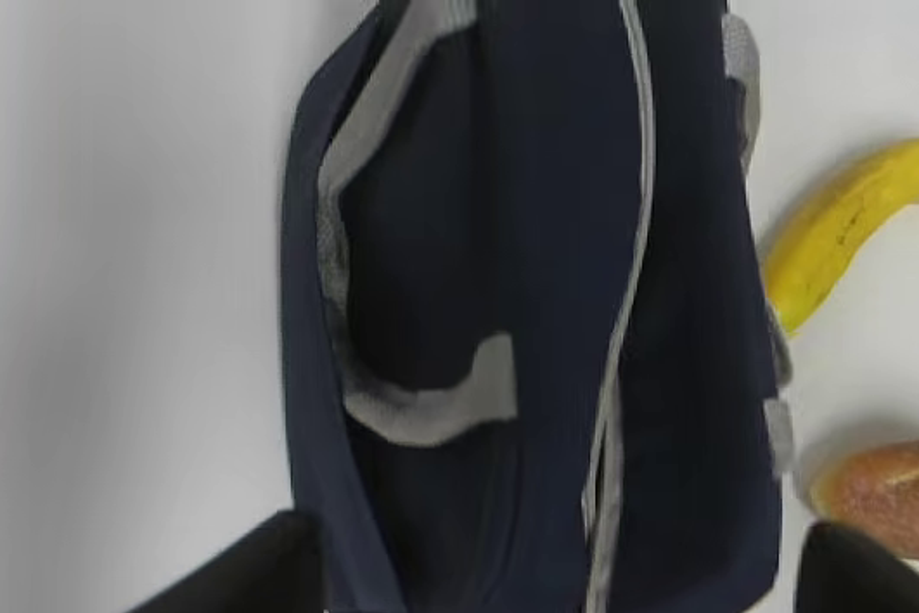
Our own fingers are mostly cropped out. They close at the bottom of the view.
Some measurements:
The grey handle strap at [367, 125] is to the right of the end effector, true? No
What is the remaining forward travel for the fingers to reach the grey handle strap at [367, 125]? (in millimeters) Around 187 millimeters to go.
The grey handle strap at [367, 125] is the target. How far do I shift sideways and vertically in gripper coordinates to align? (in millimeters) Move 64 millimeters left and 52 millimeters up.
